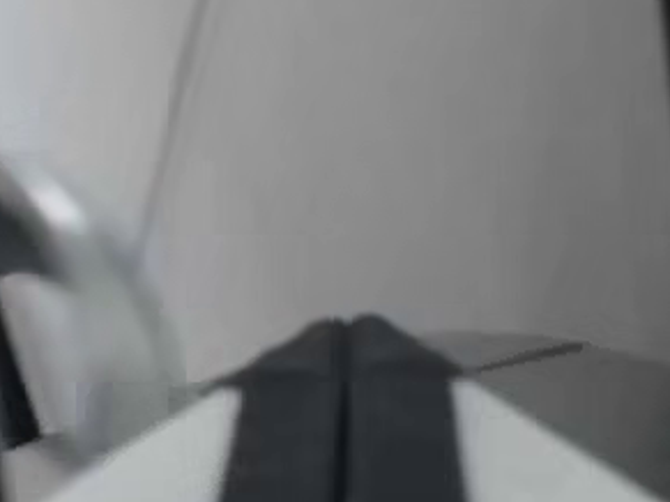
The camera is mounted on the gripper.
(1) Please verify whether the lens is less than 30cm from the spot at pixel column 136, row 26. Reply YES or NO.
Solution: NO.
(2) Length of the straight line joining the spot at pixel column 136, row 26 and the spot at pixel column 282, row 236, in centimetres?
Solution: Straight line: 10cm.
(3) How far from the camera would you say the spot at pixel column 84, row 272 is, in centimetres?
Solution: The spot at pixel column 84, row 272 sits about 20cm away.
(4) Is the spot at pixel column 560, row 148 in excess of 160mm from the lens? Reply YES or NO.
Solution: YES.
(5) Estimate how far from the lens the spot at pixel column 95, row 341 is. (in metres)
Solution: The spot at pixel column 95, row 341 sits about 0.20m away.
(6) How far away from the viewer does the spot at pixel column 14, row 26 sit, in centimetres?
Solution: It's roughly 63cm from the lens.
